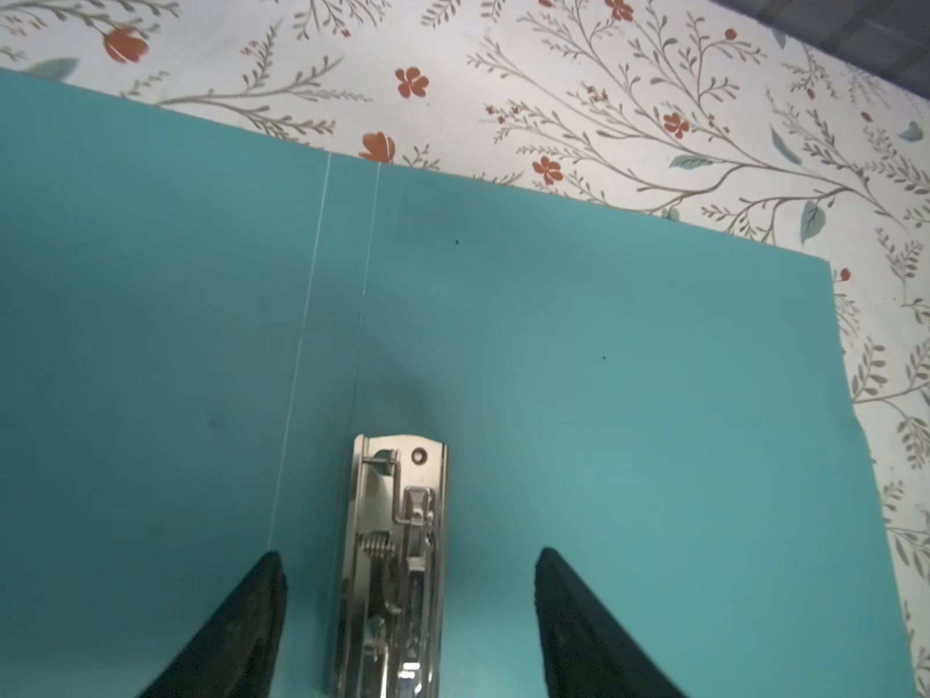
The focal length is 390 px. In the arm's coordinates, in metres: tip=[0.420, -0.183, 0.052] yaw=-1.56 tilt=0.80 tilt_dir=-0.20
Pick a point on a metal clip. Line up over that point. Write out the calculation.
Metal clip: pixel (390, 604)
Spot straight below the gripper: (384, 554)
Error right in the picture ≈ 0.002 m
Error up in the picture ≈ -0.013 m
Picture right, in the arm's axes = (cos(yaw), sin(yaw)) = (cos(-1.56), sin(-1.56)) = (0.011, -1.000)
Picture up, in the arm's axes = (-sin(yaw), cos(yaw)) = (1.000, 0.011)
Move = error right × picture right + error up × picture up = 0.002 × (0.011, -1.000) + (-0.013) × (1.000, 0.011) = (-0.013, -0.002) m
Target = tip + move = (0.420, -0.183) + (-0.013, -0.002) = (0.407, -0.185) m
Length of the move = √((-0.013)² + (-0.002)²) = 0.013 m
Lined up to begin with (within 0.02 m)? 0.013 < 0.02, so yes
